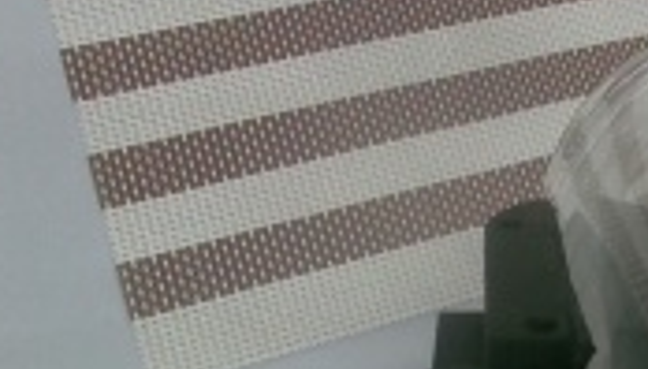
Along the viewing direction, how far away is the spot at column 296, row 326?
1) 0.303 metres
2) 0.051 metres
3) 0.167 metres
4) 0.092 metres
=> 3
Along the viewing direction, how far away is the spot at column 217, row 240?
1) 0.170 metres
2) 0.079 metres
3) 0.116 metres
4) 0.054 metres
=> 1
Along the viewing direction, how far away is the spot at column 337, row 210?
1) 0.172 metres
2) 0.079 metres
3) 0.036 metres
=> 1
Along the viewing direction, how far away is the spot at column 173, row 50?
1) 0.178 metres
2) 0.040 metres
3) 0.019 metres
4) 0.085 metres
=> 1
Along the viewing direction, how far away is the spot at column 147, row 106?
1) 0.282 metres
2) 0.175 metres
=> 2
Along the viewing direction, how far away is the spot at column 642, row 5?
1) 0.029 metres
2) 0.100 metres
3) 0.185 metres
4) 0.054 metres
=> 3
